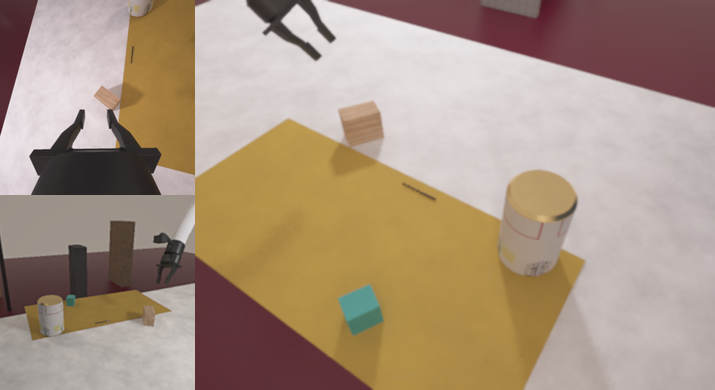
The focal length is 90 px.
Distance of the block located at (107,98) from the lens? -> 218 mm
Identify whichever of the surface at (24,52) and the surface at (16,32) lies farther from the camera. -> the surface at (16,32)
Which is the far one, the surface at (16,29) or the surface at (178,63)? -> the surface at (16,29)
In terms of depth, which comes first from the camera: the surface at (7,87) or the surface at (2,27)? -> the surface at (7,87)
